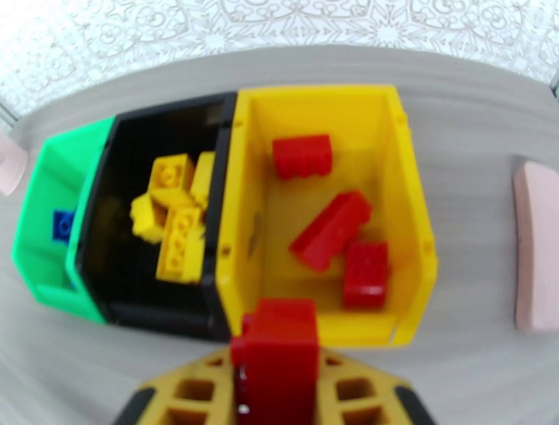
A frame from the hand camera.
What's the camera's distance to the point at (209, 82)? It's about 12.8 in away.
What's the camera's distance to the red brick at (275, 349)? It's about 2.4 in away.
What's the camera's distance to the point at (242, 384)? It's about 2.7 in away.
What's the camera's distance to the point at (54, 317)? It's about 9.7 in away.
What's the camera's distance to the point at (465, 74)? It's about 11.1 in away.
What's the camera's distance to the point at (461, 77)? It's about 11.0 in away.
